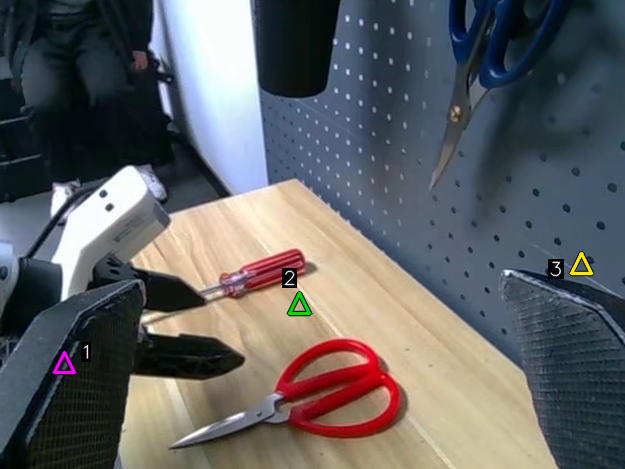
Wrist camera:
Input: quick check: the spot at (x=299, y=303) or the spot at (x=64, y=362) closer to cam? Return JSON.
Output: {"answer": "spot at (x=64, y=362)"}
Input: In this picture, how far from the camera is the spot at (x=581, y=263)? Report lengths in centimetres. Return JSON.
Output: {"answer_cm": 34.3}
